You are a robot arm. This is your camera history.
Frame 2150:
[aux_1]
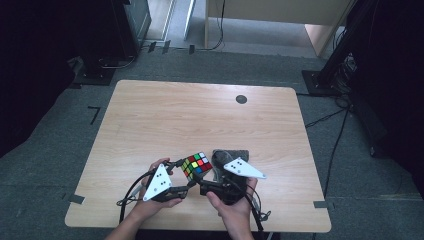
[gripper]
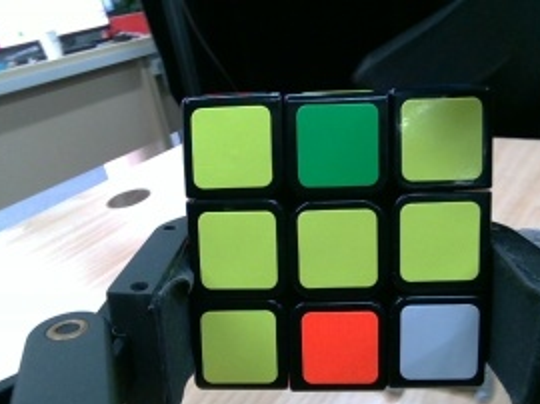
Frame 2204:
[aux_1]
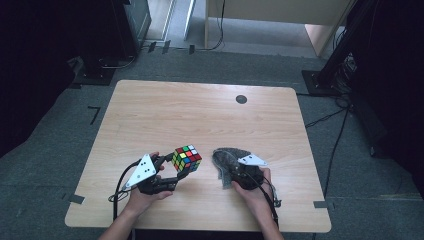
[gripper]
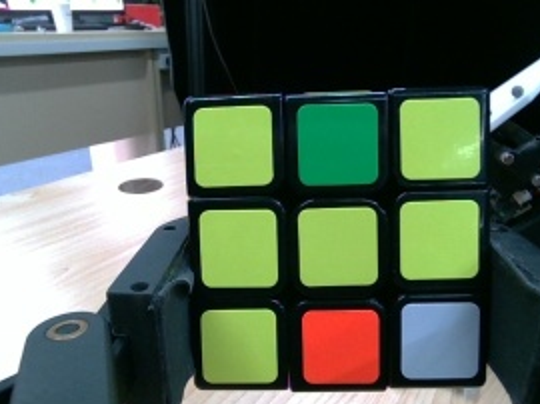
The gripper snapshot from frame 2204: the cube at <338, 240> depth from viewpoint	0.086 meters
